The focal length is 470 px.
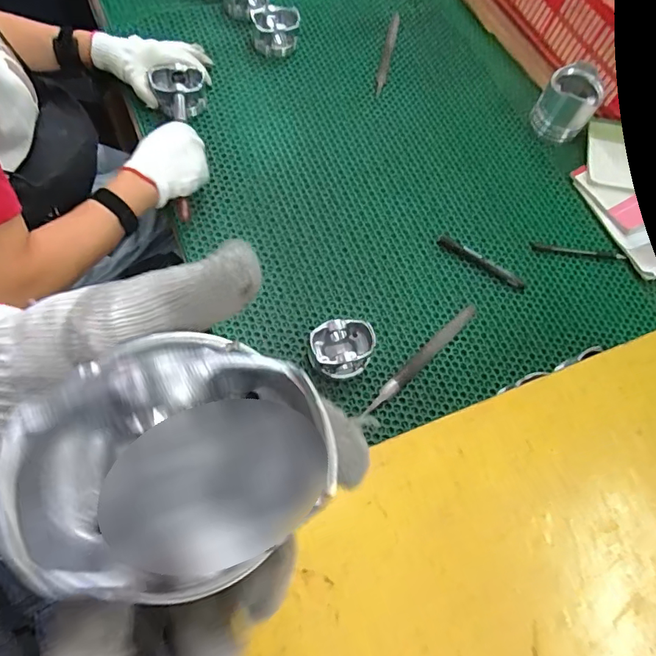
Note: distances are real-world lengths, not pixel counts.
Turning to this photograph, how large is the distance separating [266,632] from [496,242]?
1.985ft

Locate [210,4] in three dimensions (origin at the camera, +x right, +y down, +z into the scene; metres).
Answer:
(-0.212, -0.583, 0.855)

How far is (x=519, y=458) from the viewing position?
1.447 feet

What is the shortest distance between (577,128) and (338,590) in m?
0.79

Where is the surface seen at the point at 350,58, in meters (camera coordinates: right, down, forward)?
(0.040, -0.485, 0.853)

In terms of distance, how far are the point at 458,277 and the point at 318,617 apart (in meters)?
0.49

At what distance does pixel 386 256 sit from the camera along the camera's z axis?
704 mm

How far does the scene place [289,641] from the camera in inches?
14.29

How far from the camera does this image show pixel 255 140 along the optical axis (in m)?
0.76

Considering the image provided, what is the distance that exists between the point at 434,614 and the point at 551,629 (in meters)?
0.10

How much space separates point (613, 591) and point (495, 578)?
10.5 centimetres

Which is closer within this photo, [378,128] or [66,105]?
[66,105]

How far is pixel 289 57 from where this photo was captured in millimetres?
829

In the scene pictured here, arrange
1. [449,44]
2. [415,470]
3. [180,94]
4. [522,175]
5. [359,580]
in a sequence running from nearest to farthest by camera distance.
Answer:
[359,580] < [415,470] < [180,94] < [522,175] < [449,44]

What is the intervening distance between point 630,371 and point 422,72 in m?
0.66

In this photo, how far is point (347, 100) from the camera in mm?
818

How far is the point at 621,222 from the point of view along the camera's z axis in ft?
2.50

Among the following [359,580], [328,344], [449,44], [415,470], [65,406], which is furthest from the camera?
[449,44]

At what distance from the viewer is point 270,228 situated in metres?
0.70

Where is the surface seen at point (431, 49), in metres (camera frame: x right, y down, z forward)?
(0.197, -0.527, 0.898)

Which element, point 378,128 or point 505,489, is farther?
point 378,128

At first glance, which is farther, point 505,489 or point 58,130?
point 58,130

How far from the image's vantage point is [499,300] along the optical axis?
69.5 centimetres
